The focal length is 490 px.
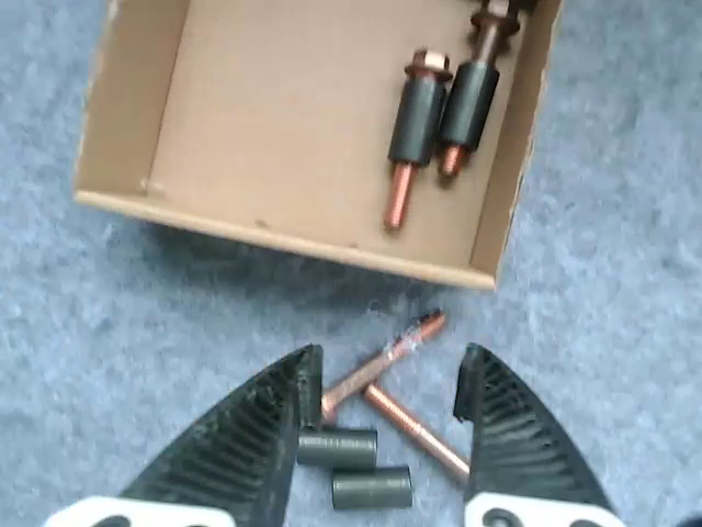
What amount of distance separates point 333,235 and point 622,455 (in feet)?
0.528

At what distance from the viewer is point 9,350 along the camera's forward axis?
0.759 ft

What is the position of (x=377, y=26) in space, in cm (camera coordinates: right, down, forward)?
(0.6, -10.3, 21.6)

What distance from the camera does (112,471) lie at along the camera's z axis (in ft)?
0.763

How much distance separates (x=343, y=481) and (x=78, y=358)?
0.134 meters

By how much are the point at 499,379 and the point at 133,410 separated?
18.5 centimetres

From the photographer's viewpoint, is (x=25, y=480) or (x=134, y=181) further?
(x=25, y=480)

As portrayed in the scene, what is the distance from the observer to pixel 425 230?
0.218 m

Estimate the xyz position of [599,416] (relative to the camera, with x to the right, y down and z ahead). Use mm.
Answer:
(104, 68, 220)

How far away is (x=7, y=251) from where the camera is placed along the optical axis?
0.229 meters

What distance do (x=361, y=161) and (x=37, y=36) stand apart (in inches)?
6.29

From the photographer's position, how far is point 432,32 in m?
0.215

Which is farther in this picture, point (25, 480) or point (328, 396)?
point (25, 480)

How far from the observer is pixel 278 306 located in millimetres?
225

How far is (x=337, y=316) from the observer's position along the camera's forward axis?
0.224 metres

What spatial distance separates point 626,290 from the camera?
21.7 cm

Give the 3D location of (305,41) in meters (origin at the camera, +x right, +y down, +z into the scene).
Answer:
(-0.026, -0.098, 0.218)

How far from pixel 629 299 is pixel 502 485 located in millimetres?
166

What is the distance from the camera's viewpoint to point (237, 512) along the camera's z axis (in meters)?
0.077

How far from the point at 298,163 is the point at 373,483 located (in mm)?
143
